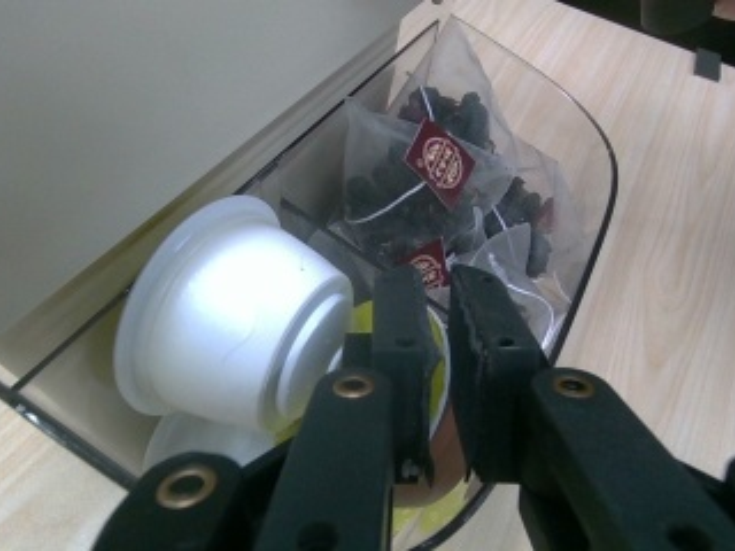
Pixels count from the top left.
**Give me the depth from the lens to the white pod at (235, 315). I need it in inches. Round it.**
Somewhere near 4 inches.

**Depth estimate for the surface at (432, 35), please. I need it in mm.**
Depth: 166 millimetres.

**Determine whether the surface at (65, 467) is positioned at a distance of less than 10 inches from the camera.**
Yep

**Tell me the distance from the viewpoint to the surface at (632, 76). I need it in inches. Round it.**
I'd say 15 inches.

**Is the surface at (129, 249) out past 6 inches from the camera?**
Nope

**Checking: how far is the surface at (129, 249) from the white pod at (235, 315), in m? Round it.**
About 0.03 metres.

